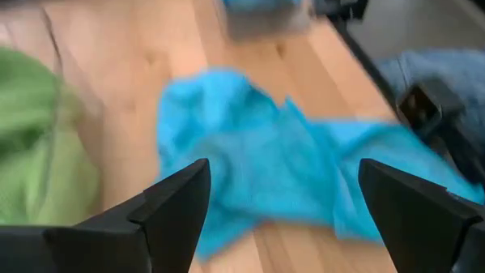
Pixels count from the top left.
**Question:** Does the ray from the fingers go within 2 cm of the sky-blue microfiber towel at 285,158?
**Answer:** No

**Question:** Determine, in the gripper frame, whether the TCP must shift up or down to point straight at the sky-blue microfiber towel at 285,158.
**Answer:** Down

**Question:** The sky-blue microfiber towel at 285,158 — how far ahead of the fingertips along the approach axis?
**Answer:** 11.8 cm

